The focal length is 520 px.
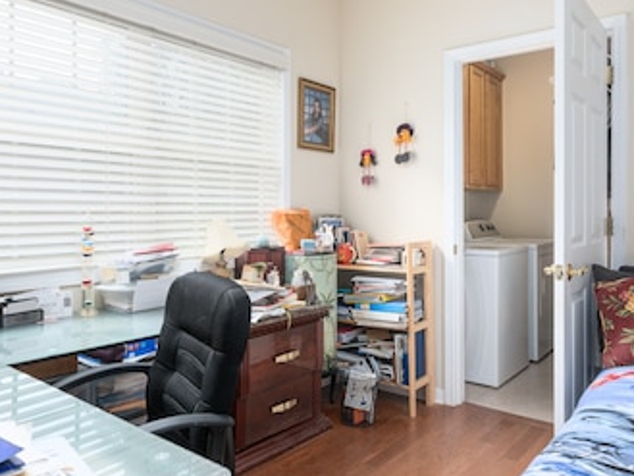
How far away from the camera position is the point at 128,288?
2.24m

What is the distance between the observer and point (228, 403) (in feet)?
4.76

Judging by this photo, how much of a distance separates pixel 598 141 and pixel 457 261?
41.3 inches

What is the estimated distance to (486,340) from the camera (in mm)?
3497

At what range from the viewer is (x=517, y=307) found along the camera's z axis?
3.76 m

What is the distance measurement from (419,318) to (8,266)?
2.15 meters

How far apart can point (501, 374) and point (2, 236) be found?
304cm

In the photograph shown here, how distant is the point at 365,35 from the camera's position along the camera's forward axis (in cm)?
350

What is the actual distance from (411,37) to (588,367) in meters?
2.15

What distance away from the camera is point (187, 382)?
1559 millimetres

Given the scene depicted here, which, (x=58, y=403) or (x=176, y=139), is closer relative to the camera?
(x=58, y=403)

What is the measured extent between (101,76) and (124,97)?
0.45 ft

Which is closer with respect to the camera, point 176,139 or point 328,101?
point 176,139

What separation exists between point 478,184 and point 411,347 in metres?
1.79

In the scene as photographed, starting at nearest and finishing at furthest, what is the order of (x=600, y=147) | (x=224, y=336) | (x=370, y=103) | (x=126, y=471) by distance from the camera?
(x=126, y=471) → (x=224, y=336) → (x=600, y=147) → (x=370, y=103)

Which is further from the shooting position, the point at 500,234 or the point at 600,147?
the point at 500,234

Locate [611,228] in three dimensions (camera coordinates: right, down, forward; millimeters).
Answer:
(1468, -55, 2618)

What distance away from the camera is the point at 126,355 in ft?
6.47

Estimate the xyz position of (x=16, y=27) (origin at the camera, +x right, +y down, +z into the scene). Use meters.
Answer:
(-1.21, -0.85, 2.04)

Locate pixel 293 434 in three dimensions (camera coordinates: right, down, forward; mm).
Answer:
(-114, 957, 2621)

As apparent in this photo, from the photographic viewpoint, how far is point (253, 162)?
3099mm

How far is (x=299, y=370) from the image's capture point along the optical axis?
104 inches

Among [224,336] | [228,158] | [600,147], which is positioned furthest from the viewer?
[228,158]
